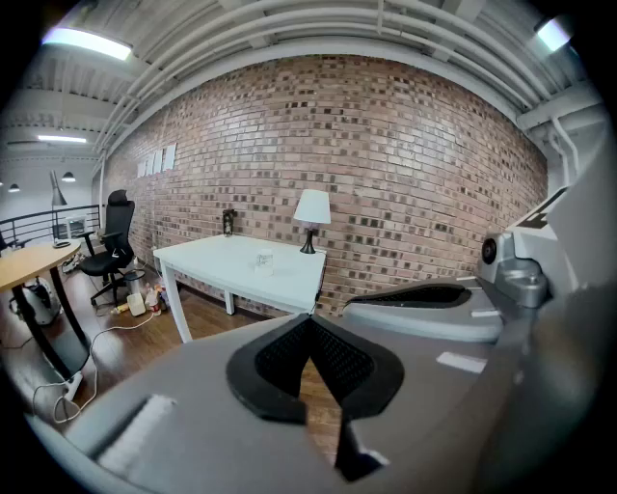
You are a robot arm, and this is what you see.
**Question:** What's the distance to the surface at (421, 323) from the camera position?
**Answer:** Looking through the camera, the surface at (421, 323) is about 0.056 m away.

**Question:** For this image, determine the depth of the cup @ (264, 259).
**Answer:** The range from the camera to the cup @ (264, 259) is 0.510 m.

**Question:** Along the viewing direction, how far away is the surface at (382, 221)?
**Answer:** Seen from the camera, the surface at (382, 221) lies at a depth of 0.895 m.

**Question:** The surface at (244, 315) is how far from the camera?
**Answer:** The z-distance from the camera to the surface at (244, 315) is 1.267 m.

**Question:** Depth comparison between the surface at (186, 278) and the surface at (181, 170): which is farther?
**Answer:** Ranking the surface at (186, 278) and the surface at (181, 170) by depth, the farther comes out as the surface at (186, 278).

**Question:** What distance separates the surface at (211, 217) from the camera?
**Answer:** The scene depth at the surface at (211, 217) is 1.121 m.

